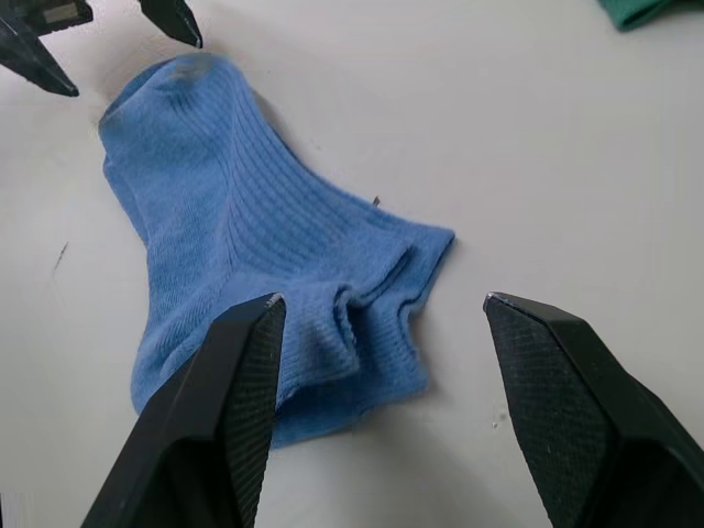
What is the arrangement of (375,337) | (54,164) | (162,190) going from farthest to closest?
(54,164)
(162,190)
(375,337)

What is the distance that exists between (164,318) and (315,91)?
13.2cm

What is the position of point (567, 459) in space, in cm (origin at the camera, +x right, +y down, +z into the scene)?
(3.5, 3.2, 6.9)

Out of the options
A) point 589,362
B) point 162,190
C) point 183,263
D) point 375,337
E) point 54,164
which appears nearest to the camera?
point 589,362

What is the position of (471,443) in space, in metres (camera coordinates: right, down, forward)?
(0.031, 0.047, 0.110)

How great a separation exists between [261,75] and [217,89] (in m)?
0.037

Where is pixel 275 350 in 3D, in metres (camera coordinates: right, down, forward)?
(-0.018, 0.021, 0.100)

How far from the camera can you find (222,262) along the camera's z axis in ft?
0.527

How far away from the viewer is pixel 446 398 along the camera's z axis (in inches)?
4.62

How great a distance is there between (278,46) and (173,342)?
187 millimetres

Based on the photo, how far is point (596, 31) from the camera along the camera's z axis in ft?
0.599

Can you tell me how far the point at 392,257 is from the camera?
0.140 m

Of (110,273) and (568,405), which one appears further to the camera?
(110,273)

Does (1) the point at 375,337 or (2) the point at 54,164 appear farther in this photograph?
(2) the point at 54,164

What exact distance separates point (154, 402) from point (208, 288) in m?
0.099

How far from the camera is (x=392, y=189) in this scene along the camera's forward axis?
0.545 feet

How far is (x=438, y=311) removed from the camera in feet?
0.431

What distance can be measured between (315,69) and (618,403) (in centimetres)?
21.4

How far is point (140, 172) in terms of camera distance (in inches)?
8.30

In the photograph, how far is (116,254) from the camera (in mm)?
192

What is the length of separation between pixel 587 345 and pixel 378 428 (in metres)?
0.065

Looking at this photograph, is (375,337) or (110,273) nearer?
(375,337)

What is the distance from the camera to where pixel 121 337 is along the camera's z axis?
0.163m
